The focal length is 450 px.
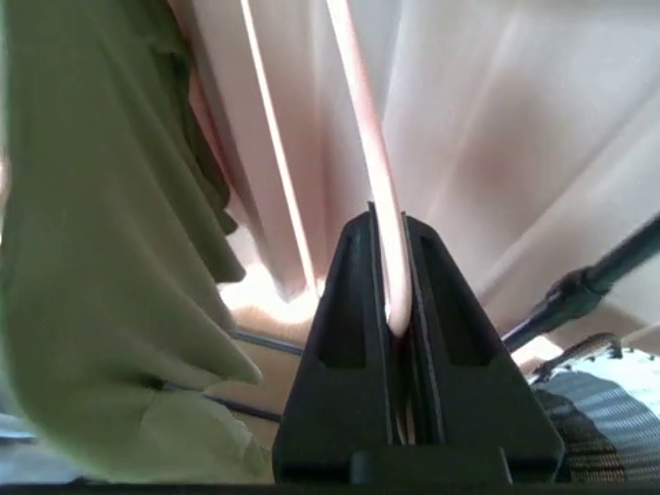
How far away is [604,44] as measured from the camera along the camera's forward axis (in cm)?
39.0

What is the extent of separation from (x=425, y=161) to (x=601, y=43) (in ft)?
0.806

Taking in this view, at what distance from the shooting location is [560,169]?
55.6 cm

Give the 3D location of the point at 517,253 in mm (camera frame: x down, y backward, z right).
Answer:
(11, -751, 324)

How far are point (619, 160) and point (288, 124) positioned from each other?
416 millimetres

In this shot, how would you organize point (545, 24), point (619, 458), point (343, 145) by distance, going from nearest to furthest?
point (545, 24) → point (343, 145) → point (619, 458)

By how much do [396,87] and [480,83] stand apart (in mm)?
89

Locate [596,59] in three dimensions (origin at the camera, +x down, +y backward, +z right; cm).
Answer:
(-17.8, -40.6, 25.2)

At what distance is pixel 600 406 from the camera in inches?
33.61

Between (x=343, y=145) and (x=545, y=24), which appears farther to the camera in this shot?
(x=343, y=145)

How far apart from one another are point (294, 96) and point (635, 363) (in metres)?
0.662

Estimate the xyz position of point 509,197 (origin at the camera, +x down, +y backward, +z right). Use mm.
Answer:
(-71, -623, 256)

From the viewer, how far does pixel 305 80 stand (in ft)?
1.679

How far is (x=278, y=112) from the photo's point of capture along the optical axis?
0.565m

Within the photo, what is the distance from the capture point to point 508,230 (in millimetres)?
699

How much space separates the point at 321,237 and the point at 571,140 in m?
0.469

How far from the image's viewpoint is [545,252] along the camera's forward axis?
724 mm

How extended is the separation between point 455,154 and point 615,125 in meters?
0.181

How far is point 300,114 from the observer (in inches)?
22.23

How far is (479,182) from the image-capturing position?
1.996 ft

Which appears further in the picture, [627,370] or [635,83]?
[627,370]

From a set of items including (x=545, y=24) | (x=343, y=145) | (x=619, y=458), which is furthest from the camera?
(x=619, y=458)

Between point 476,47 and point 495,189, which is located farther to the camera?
point 495,189
